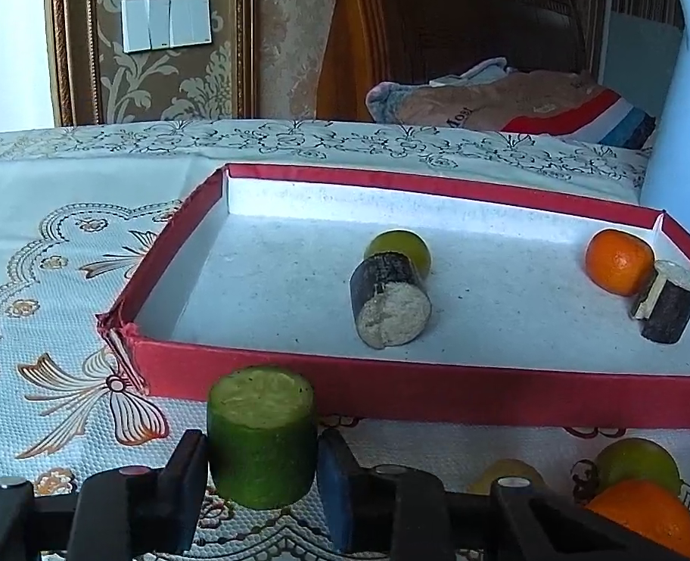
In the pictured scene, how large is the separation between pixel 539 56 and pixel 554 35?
0.795ft

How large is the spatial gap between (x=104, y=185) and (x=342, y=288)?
22.7 cm

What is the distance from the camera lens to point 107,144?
50.0cm

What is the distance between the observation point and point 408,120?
1.090 metres

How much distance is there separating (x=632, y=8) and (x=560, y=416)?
369.9 centimetres

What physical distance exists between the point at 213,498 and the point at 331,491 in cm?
7.3

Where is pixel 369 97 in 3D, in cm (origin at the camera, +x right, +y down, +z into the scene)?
(5.8, -37.7, 113.2)

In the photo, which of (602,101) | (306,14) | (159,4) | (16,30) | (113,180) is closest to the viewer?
(113,180)

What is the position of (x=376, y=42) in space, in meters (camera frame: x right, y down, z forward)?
(0.079, -0.506, 1.141)

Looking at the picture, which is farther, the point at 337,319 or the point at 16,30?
the point at 16,30

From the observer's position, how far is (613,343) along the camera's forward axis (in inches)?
10.56

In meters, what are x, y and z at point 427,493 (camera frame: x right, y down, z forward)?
(0.015, 0.036, 0.092)

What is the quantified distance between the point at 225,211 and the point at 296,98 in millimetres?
926

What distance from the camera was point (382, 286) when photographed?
23.6 cm

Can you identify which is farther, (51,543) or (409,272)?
(409,272)

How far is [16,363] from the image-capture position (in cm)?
21.4

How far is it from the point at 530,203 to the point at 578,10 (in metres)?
2.646

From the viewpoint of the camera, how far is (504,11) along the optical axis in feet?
5.490

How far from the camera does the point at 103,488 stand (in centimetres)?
8.7

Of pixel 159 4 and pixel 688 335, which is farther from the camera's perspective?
pixel 159 4

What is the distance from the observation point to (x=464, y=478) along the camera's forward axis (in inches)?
7.44

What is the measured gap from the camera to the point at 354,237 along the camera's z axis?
0.345m

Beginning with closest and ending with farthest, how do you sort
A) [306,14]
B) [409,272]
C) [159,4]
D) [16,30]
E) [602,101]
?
1. [409,272]
2. [16,30]
3. [159,4]
4. [306,14]
5. [602,101]
